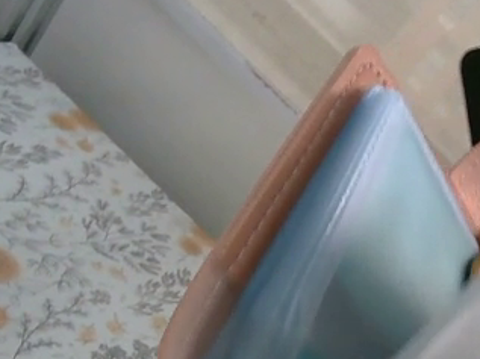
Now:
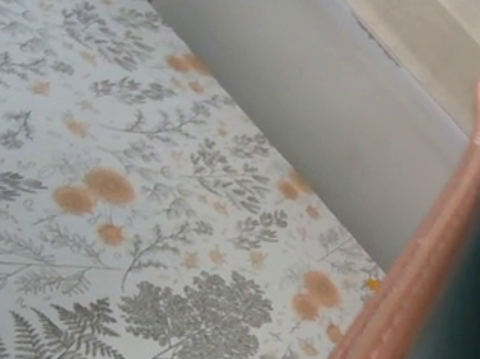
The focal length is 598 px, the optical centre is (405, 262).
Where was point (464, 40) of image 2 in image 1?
hidden
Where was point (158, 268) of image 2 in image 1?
[50, 347]
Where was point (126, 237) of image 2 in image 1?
[12, 317]
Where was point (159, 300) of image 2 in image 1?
out of view
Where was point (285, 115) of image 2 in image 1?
[183, 166]
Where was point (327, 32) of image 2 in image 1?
[222, 82]
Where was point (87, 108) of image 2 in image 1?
out of view
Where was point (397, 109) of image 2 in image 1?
hidden
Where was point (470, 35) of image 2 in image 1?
hidden
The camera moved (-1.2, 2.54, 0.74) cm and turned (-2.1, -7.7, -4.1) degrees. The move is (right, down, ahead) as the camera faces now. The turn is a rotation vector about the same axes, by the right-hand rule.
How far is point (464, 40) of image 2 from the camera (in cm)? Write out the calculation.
Same point in image 1: hidden, so can't triangulate
Depth by eye ~ 72.4 cm
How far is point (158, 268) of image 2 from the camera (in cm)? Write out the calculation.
Same point in image 1: (50, 347)
Lens distortion: small
With the camera's turn undone = (50, 347) rotated by (2.1, 7.7, 4.1) degrees = (148, 299)
Shift in y = 299 - 268 = 31 px
Pixels from centre = 299 - 262 = 37 px
Depth = (focal length * move down - pixels from centre * move ahead) / shift = (598 * 2.54 - 37 * 0.74) / 31 = (1518.92 - 27.38) / 31 = 1491.54 / 31 = 48.1 cm
